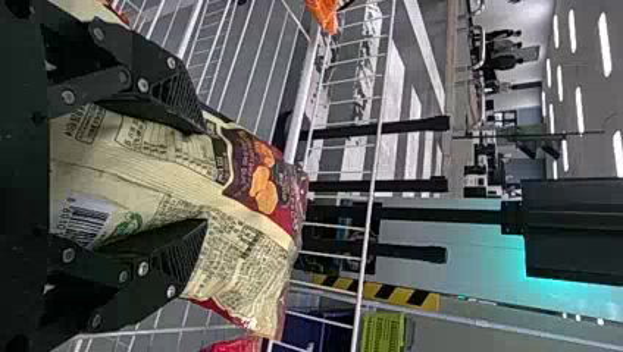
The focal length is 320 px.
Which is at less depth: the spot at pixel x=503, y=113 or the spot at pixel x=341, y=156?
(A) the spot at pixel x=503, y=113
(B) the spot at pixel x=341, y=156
(B)
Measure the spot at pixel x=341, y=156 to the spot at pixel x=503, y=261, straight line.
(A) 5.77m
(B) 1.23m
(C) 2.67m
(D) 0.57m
(B)
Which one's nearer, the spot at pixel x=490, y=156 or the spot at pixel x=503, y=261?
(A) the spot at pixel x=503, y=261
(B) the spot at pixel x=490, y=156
(A)
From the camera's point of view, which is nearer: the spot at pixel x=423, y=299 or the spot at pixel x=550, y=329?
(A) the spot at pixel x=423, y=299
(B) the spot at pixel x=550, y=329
(B)
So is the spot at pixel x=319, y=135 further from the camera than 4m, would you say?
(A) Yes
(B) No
(B)
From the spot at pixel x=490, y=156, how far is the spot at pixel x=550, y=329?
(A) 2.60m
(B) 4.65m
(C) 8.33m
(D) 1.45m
(C)
